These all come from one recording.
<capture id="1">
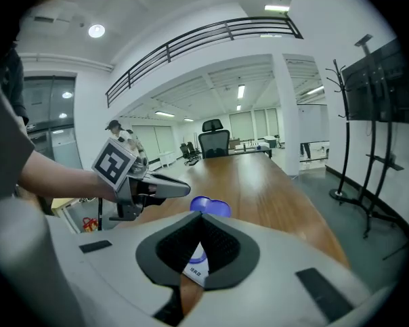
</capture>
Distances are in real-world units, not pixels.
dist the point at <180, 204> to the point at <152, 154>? About 595 centimeters.
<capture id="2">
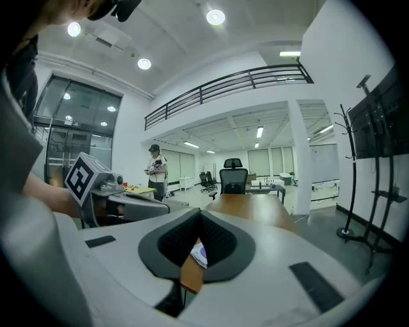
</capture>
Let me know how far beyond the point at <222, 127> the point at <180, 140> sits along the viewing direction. About 130 centimeters.
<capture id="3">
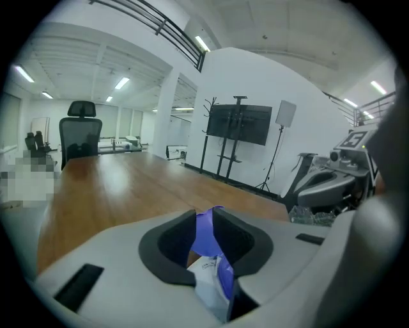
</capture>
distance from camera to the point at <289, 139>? About 153 centimeters.
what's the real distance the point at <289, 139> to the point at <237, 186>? About 143 centimeters.
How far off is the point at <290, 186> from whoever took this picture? About 118 centimeters.
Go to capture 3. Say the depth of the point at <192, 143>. About 257 centimeters.
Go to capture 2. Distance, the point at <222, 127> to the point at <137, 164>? About 397 centimeters.
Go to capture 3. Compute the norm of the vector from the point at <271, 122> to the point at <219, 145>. About 123 centimeters.
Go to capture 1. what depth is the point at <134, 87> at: About 204 centimeters.
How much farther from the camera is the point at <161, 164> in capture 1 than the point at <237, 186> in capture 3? 403 centimeters.
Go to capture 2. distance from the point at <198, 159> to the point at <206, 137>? About 239 centimeters.
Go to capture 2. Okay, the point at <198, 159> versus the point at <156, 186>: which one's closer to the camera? The point at <156, 186>.
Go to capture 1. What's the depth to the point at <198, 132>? About 556 centimeters.
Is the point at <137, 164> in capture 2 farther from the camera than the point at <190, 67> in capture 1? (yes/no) Yes.
